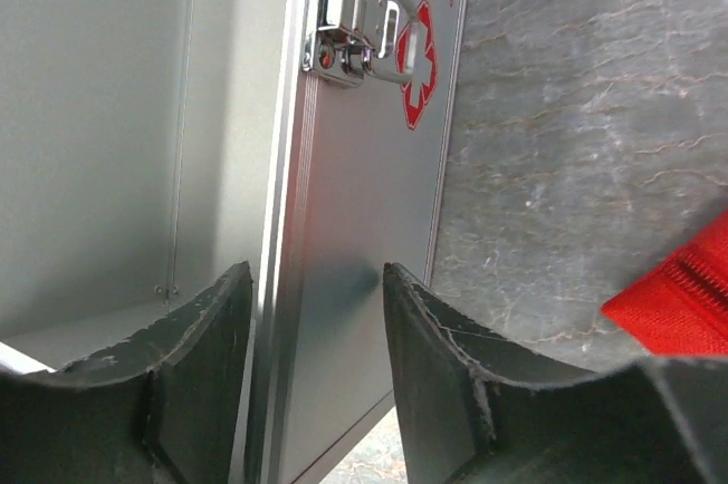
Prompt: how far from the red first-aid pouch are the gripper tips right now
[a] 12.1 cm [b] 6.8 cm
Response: a

